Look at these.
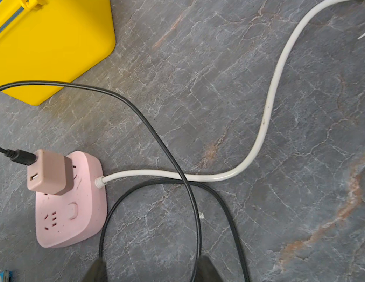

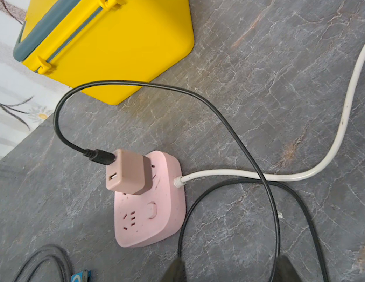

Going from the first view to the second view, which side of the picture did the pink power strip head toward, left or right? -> Right.
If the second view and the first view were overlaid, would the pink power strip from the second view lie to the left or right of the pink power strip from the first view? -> Right.
